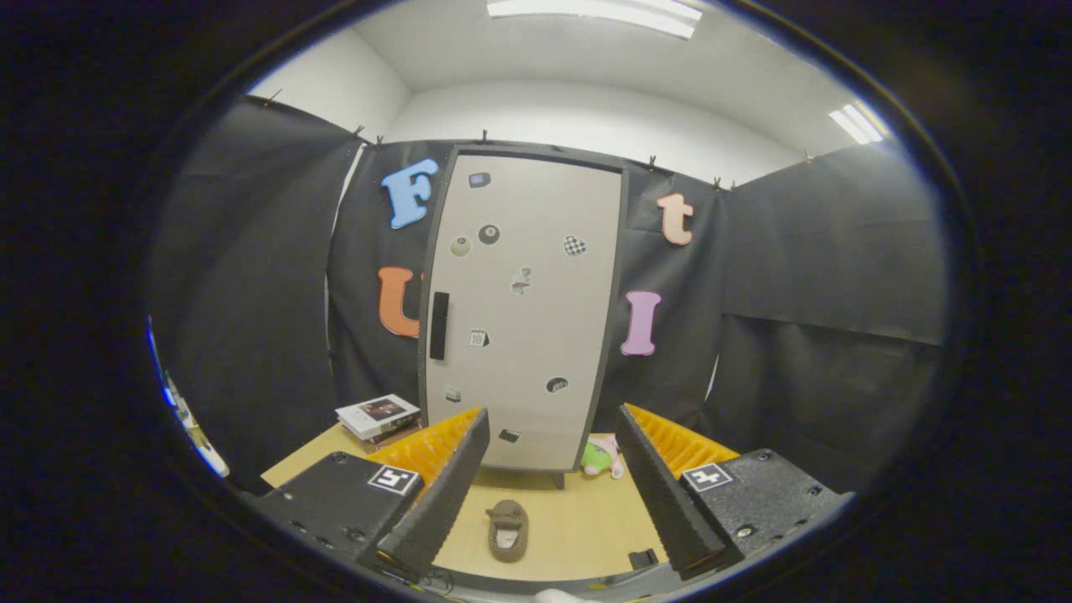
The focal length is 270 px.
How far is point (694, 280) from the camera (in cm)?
108.5
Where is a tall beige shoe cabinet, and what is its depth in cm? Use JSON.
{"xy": [524, 311], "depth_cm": 54.8}
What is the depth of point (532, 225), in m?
0.536
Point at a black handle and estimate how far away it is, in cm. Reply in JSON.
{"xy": [438, 326], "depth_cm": 53.5}
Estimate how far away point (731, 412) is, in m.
0.887
